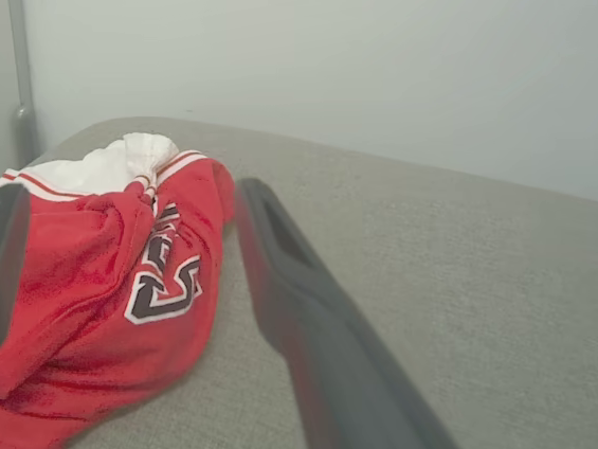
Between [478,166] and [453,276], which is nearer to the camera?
[453,276]

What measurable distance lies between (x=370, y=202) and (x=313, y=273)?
339 millimetres

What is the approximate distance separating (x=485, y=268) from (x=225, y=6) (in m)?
0.440

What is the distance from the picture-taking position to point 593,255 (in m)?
0.399

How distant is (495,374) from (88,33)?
2.097ft

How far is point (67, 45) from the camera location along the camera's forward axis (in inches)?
27.01

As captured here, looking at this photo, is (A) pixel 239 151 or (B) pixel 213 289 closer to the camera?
(B) pixel 213 289

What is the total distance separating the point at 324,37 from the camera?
0.627 m

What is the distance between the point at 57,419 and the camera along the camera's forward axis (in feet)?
0.698

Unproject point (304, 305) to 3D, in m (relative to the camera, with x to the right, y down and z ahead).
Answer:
(0.000, 0.011, 0.079)

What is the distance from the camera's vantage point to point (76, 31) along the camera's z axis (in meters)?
0.671

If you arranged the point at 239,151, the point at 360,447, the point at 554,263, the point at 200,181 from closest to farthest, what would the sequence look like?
the point at 360,447 → the point at 200,181 → the point at 554,263 → the point at 239,151

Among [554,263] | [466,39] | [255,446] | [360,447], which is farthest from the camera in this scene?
[466,39]

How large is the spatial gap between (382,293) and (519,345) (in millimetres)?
70

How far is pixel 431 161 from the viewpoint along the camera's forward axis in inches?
27.02

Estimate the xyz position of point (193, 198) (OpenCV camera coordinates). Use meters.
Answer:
(-0.063, -0.015, 0.311)

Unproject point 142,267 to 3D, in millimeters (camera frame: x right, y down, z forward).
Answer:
(-71, 21, 234)

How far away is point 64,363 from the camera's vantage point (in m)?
0.217

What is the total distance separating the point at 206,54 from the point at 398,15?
0.235 m

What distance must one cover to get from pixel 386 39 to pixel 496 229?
30.1 cm

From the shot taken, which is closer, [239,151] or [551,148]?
[239,151]

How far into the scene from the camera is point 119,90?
0.711m

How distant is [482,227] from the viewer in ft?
1.340
